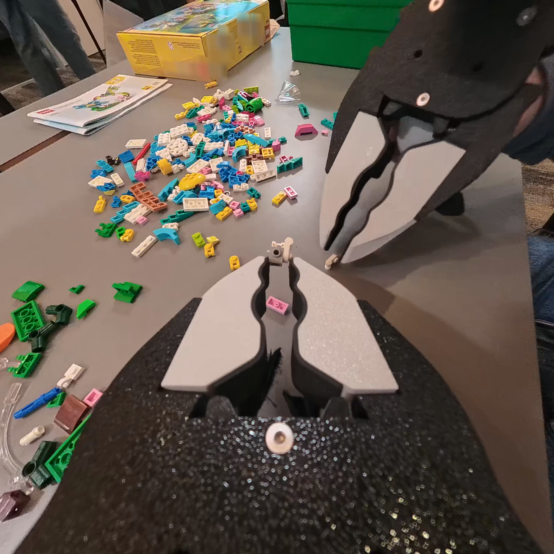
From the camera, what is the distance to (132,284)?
19.2 centimetres

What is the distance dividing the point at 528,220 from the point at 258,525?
1.639 m

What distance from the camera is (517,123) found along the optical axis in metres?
0.113

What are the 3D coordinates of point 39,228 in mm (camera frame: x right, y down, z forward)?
(-245, -50, 241)

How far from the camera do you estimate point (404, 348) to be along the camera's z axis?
0.075 metres

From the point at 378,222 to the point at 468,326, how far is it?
0.315 ft

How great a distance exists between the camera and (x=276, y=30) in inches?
22.11

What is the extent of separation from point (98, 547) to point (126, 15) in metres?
2.942

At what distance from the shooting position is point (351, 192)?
160 mm

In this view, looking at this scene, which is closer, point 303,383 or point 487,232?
point 303,383

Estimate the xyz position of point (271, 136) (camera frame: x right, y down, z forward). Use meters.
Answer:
(-0.008, -0.189, 0.313)

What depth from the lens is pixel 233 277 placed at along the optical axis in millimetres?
108

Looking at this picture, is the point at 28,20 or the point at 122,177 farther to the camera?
the point at 28,20

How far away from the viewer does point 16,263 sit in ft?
0.711

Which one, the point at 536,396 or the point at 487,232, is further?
the point at 487,232

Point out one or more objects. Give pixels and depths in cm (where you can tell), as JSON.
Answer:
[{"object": "green bin", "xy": [332, 39], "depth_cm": 40.2}, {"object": "small grey-and-white Lego assembly", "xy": [279, 253], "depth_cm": 13.2}, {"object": "pink plate", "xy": [277, 305], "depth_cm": 17.4}, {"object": "grey table", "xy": [419, 314], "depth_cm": 16.7}, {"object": "yellow box", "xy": [192, 45]}, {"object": "booklet", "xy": [99, 103], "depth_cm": 39.4}]

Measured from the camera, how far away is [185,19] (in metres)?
0.440

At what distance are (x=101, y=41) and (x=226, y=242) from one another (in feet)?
15.327
